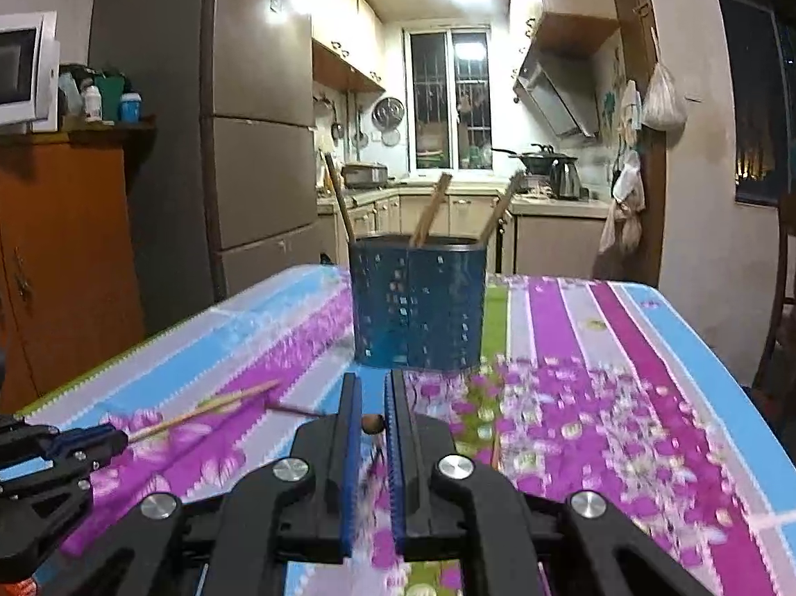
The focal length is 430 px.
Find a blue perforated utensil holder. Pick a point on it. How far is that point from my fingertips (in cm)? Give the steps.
Where the fingertips would meet: pixel (377, 401), depth ≈ 12.9 cm
Blue perforated utensil holder: pixel (416, 300), depth ≈ 43.8 cm
Forward = object depth - fingertip depth = 43.8 - 12.9 = 30.9 cm
Right of the fingertips ≈ 4.2 cm
Down from the fingertips ≈ -2.0 cm
Total distance = √(forward² + right² + down²) = √(30.9² + 4.2² + (-2.0)²) = 31.2 cm
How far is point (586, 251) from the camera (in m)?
1.68
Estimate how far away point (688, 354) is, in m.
0.43
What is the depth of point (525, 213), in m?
1.71
